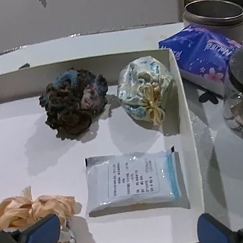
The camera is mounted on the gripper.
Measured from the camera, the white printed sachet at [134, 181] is 0.266 m away.
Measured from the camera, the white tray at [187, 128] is 0.263 m away.
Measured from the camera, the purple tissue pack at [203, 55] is 0.328 m away.
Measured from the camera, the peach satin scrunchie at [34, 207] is 0.237 m away.
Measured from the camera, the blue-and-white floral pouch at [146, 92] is 0.293 m away.
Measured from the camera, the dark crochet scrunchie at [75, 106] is 0.307 m away.
